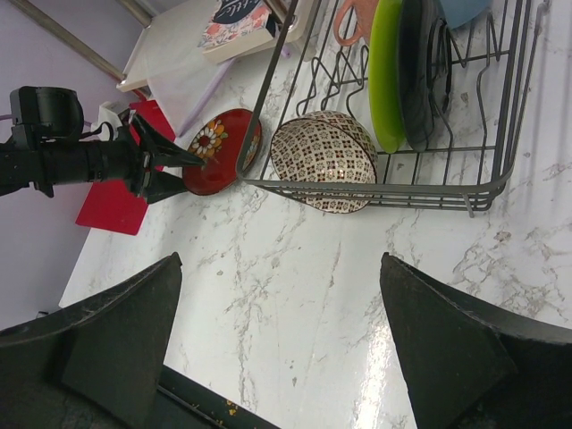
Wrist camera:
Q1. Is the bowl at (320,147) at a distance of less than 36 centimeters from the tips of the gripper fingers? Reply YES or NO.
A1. YES

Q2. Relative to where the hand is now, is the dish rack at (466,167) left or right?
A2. Right for the dish rack at (466,167).

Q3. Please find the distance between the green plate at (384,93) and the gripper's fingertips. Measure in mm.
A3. The gap is 212 millimeters.

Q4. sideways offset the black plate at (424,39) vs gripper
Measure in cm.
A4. Best guess: 11.6 centimeters to the right.

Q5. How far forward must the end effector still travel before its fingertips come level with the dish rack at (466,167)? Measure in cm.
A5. Looks like 18.1 centimeters.

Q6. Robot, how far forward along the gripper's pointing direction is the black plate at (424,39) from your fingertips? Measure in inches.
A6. Approximately 8.2 inches.

